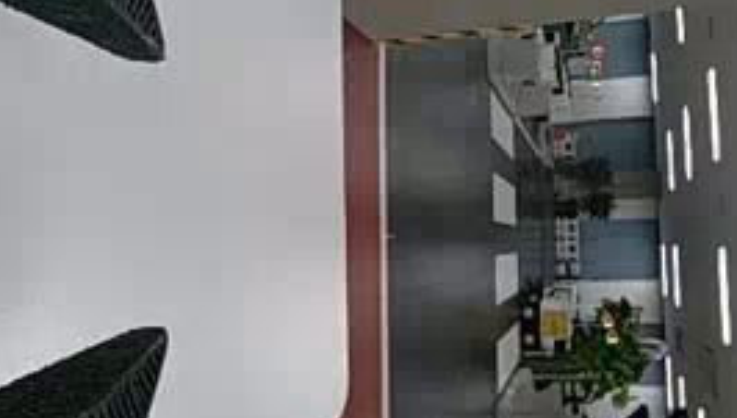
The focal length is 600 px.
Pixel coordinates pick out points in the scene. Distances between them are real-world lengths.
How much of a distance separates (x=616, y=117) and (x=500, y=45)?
16.861 ft

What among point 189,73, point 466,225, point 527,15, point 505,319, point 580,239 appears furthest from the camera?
point 580,239

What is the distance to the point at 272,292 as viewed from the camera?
0.47 metres

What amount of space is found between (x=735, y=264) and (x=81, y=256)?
8.40 metres

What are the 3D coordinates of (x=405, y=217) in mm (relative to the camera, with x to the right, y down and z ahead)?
(228, 47, 3598)

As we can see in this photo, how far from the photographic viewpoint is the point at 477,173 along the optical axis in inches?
232.48

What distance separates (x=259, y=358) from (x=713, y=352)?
10.48 metres

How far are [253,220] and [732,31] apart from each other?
27.645 ft

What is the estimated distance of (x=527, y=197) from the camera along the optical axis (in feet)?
33.90

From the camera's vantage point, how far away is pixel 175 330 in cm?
36.6

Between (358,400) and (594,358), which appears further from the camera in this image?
(594,358)

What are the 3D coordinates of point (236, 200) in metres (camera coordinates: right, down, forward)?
(-0.092, -0.006, 0.431)

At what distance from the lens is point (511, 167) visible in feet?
27.90

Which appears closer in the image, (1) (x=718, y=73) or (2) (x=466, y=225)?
(2) (x=466, y=225)

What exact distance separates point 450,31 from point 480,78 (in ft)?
11.77

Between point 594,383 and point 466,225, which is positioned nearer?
point 466,225

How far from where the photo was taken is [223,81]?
417mm

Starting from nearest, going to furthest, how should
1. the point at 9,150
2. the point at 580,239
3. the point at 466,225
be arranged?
the point at 9,150, the point at 466,225, the point at 580,239

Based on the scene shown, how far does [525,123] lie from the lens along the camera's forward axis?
10164 mm

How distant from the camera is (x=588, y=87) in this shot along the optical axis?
11053 millimetres

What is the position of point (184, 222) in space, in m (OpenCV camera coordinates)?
(-0.113, 0.008, 0.376)

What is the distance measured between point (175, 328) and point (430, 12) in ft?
8.23

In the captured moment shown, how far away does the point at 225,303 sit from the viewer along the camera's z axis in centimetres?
41.3
